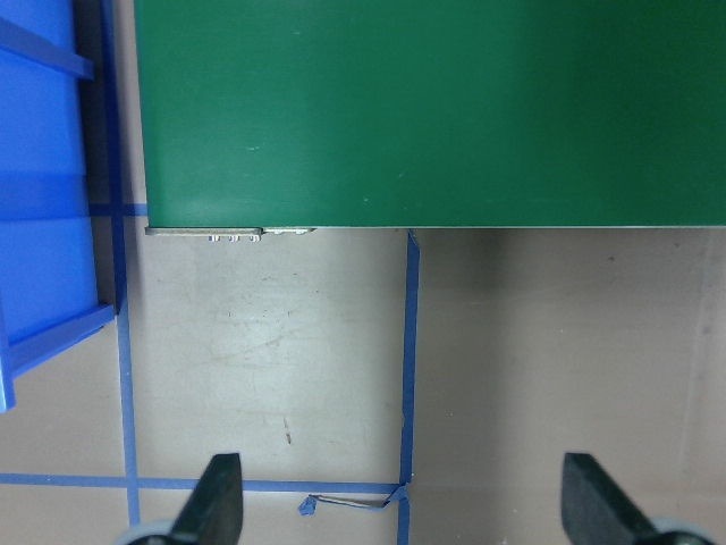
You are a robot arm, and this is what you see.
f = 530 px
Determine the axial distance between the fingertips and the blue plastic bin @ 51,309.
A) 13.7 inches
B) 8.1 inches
B)
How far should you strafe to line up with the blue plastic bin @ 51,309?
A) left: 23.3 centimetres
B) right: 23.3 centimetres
A)
